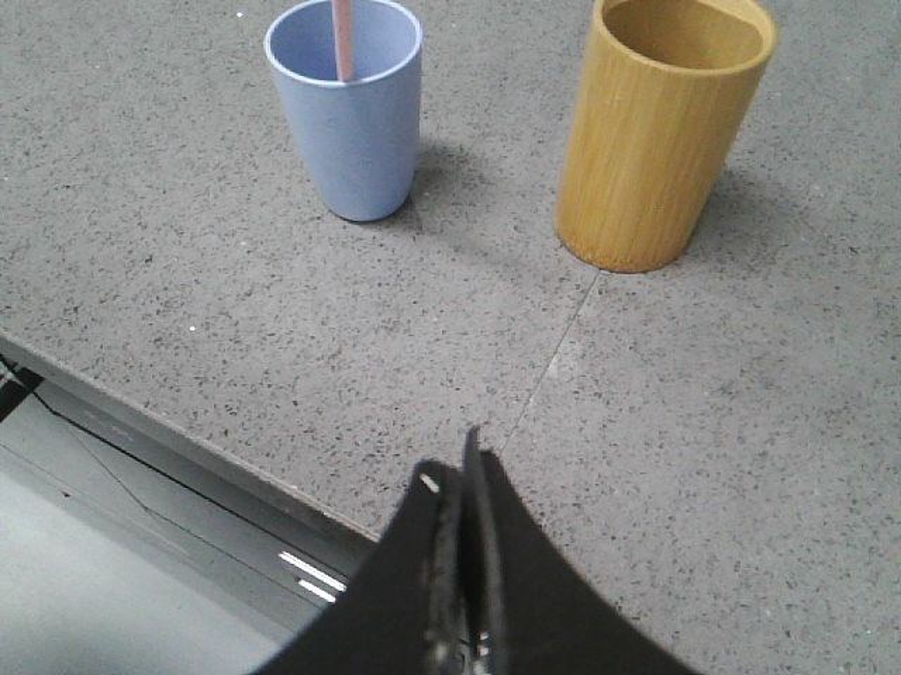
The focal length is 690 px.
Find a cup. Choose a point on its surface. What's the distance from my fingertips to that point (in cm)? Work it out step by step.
Where the fingertips would meet: at (463, 511), depth ≈ 11.7 cm
Cup: at (355, 130), depth ≈ 34.8 cm
Ahead = object depth − fingertip depth = 34.8 − 11.7 = 23.1 cm
Right of the fingertips ≈ -4.8 cm
Down from the fingertips ≈ -12.8 cm
Total distance = √(ahead² + right² + down²) = √(23.1² + (-4.8)² + (-12.8)²) = 26.8 cm
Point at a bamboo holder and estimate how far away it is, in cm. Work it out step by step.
Pixel: (690, 48)
Opposite edges: (575, 115), (730, 144)
Size in pixels = √((730 − 575)² + (144 − 115)²) = 158 px
True size ≈ 7.4 cm
Distance from the camera = focal length × true size / size in pixels = 690 × 7.4 / 158 = 32.3 cm
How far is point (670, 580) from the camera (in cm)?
29.6
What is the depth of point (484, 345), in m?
0.367
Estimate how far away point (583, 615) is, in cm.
7.0
